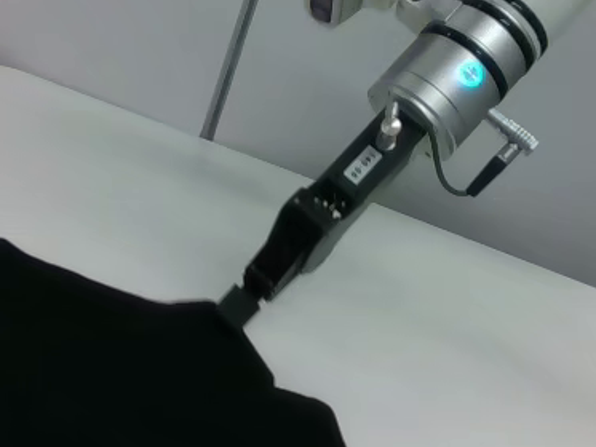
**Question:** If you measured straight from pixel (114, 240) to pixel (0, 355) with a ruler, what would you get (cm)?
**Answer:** 16.5

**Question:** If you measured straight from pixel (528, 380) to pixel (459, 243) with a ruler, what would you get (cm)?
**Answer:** 20.8

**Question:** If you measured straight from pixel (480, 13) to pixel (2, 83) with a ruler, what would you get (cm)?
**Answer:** 42.4

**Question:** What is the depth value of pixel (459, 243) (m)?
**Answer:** 0.791

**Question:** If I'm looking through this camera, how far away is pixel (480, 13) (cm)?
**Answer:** 49.4

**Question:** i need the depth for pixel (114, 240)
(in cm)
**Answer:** 57.7

